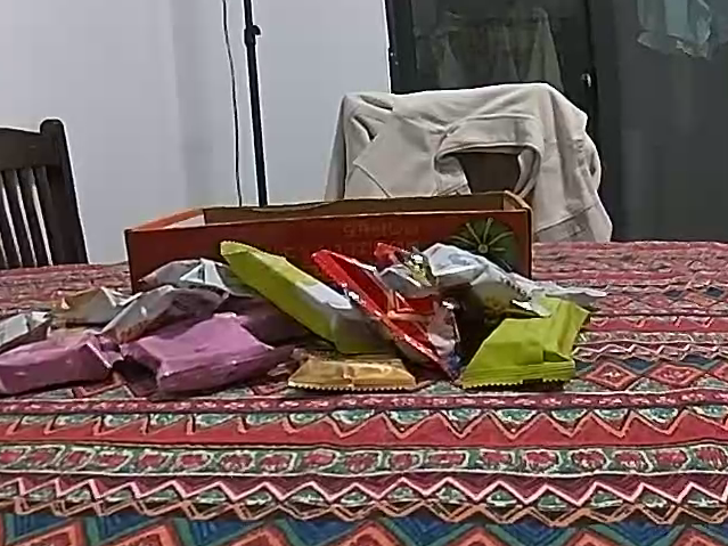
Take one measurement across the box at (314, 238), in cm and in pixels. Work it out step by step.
Actual size: about 32.1 cm
Edge pixels: (126, 244), (531, 232)
Apparent size = sqrt((531 - 126)^2 + (244 - 232)^2) = 405 px
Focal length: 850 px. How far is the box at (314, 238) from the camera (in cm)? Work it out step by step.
Distance from the camera = focal length * actual size / apparent size = 850 * 32.1 / 405 = 67.4 cm
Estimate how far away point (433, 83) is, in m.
2.237
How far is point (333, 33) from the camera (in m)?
2.122
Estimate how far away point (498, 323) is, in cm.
46.6
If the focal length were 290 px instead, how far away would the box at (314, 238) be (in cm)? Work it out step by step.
Distance from the camera = focal length * actual size / apparent size = 290 * 32.1 / 405 = 23.0 cm
